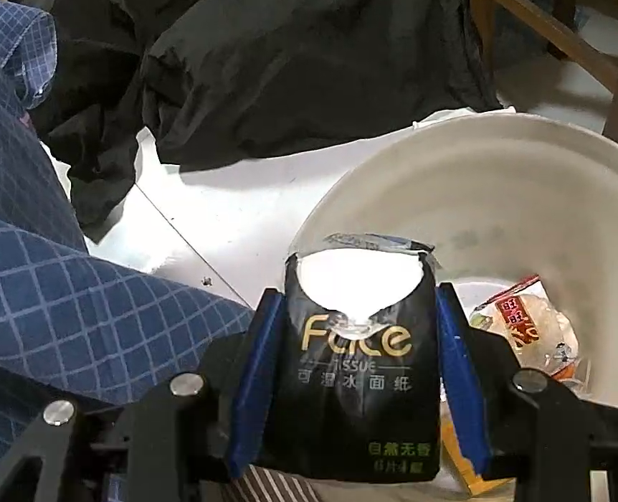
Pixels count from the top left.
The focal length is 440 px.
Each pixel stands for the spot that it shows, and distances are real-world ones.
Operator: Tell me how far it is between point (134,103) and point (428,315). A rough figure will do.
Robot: I get 856mm.
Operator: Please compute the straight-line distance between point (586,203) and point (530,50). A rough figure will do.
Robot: It comes to 594mm.
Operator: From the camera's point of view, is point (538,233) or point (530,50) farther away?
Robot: point (530,50)
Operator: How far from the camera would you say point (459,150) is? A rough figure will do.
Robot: About 264mm.
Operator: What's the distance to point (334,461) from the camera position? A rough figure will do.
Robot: Around 96mm.
